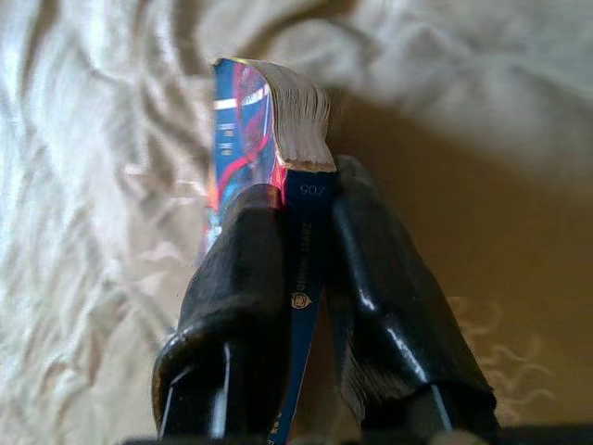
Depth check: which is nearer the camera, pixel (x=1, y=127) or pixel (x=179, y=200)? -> pixel (x=179, y=200)
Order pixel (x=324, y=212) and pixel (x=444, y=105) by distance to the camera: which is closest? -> pixel (x=324, y=212)
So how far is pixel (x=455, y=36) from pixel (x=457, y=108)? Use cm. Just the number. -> 2.8
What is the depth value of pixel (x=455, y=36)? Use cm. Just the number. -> 14.2
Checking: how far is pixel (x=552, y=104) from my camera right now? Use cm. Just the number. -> 12.4
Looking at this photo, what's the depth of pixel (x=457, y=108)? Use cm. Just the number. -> 14.2
